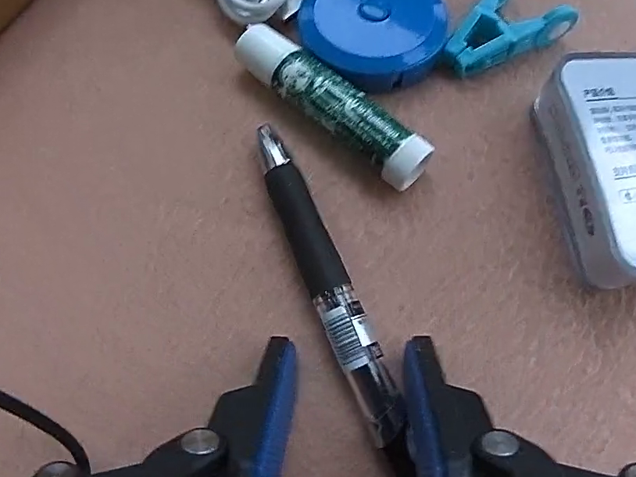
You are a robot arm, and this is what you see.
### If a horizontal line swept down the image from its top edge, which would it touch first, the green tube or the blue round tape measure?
the blue round tape measure

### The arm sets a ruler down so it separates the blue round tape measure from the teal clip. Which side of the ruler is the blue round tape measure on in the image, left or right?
left

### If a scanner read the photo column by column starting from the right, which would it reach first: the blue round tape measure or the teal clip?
the teal clip

